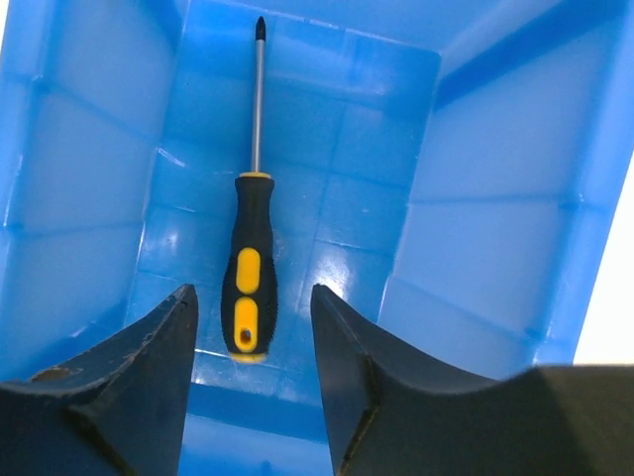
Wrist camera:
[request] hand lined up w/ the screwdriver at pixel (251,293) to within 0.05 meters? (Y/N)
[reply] Y
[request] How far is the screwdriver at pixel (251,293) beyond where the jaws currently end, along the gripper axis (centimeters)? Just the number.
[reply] 2.1
